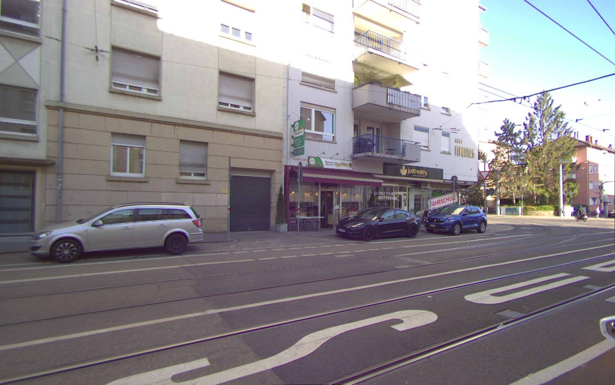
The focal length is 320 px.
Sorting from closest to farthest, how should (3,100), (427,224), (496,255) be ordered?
(496,255) → (3,100) → (427,224)

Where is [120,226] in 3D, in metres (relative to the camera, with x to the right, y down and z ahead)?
(-5.38, 0.85, 8.96)

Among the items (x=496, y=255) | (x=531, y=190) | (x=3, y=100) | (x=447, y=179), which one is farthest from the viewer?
(x=531, y=190)

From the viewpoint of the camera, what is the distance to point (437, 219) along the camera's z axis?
17175 millimetres

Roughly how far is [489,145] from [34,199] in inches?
2966

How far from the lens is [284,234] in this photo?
45.5ft

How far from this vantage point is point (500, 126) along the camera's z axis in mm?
58188

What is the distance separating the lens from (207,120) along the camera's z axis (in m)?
14.0

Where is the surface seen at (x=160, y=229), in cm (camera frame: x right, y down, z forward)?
(-447, 101, 948)

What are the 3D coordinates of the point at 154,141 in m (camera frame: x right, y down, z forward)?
(-6.35, -2.12, 12.91)

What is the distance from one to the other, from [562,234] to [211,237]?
641 inches

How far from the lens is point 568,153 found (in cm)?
4955

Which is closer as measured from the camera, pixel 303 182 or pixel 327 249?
pixel 327 249

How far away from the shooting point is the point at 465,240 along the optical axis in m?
12.7

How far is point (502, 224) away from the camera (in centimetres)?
2256

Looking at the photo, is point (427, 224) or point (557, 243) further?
point (427, 224)

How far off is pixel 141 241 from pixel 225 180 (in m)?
5.71

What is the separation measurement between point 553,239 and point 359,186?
996 centimetres

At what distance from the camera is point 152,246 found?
10.3 meters

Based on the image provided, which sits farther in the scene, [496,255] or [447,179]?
[447,179]

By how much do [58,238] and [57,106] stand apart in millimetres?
5669

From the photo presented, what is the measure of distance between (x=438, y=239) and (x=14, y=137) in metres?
16.0

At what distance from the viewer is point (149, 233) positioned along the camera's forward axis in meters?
9.31
